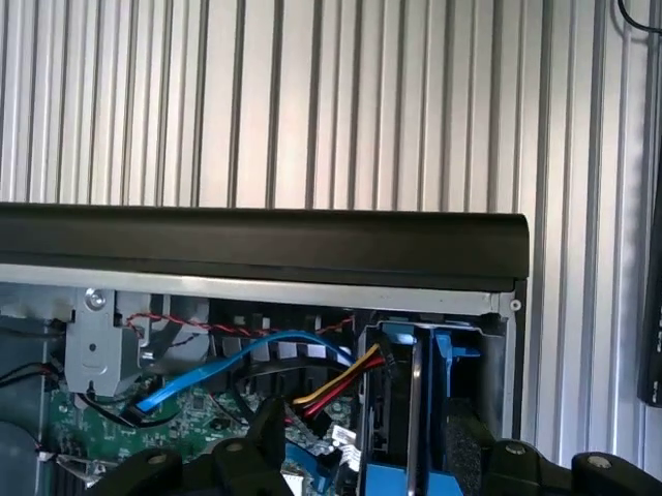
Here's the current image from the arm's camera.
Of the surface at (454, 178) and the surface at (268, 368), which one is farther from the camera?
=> the surface at (454, 178)
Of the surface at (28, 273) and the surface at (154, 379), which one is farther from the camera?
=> the surface at (154, 379)
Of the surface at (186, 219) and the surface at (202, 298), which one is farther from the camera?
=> the surface at (202, 298)
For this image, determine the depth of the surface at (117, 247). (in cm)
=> roughly 22.9 centimeters
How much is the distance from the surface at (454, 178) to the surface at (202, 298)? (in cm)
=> roughly 23.6 centimeters
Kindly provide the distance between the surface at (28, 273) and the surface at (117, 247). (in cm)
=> roughly 6.3 centimeters
